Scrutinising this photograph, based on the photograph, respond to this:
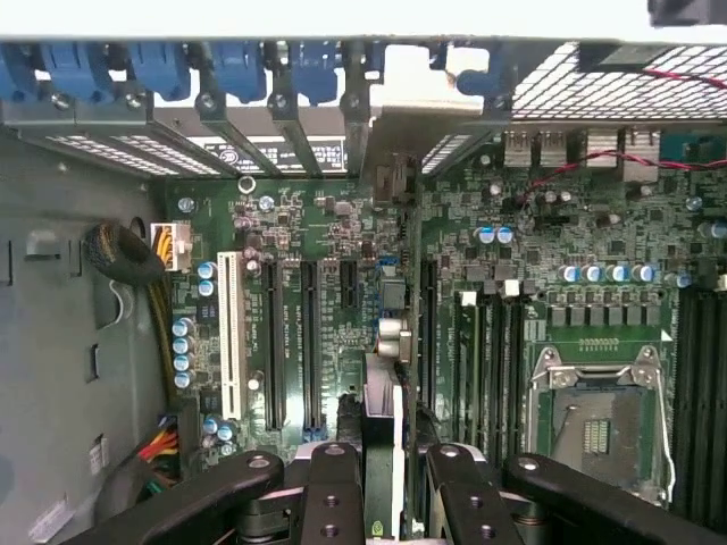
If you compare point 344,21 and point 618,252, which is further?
point 618,252

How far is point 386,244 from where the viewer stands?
9.34 inches

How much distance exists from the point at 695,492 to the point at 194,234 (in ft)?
1.017

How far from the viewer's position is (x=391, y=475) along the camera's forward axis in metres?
0.126

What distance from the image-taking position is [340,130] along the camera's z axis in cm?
14.4

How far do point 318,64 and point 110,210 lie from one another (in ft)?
0.426

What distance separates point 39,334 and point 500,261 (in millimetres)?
206

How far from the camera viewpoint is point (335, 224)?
236mm

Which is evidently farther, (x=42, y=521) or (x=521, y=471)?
(x=42, y=521)

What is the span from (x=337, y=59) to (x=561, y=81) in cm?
7.8

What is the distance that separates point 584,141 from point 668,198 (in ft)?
0.235

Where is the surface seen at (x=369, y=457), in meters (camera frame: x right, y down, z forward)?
(0.002, 0.051, 0.127)

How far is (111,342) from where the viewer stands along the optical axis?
193 millimetres

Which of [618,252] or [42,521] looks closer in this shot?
[42,521]

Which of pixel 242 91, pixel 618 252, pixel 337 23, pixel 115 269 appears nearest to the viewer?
pixel 337 23

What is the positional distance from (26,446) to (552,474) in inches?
6.20

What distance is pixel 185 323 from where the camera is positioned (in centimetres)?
23.2

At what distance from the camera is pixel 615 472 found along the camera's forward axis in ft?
0.811

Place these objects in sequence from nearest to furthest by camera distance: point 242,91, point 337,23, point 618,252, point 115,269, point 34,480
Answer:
point 337,23, point 242,91, point 34,480, point 115,269, point 618,252

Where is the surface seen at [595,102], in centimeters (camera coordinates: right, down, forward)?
(9.0, -6.8, 17.1)

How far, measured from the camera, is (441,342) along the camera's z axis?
241mm

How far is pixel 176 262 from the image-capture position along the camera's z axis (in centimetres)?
21.3

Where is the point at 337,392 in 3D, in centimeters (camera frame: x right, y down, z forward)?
(-1.3, 6.2, 24.2)
